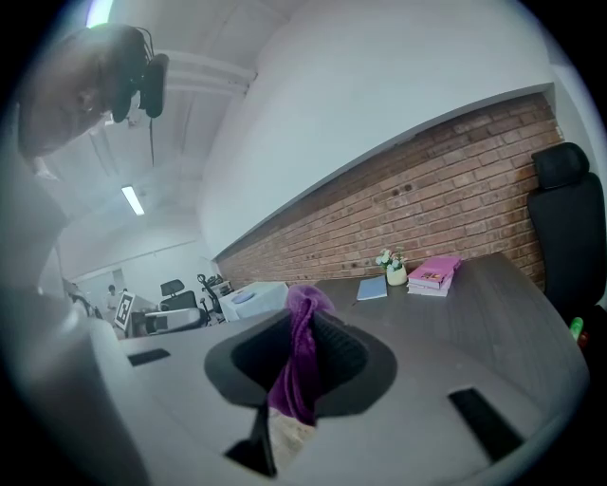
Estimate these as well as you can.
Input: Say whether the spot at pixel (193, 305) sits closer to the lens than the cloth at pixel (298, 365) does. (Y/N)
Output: N.
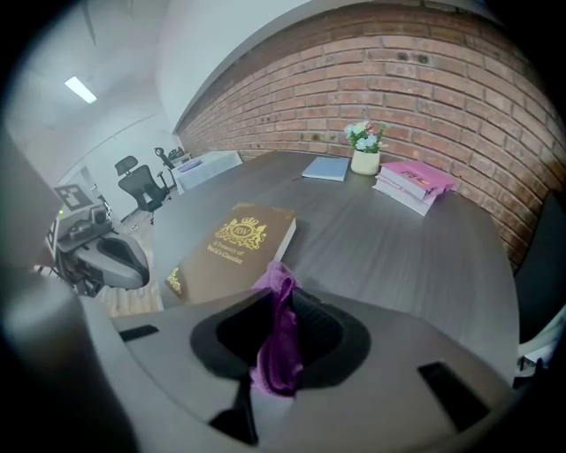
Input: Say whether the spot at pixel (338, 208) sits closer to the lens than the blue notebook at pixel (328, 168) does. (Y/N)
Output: Y.
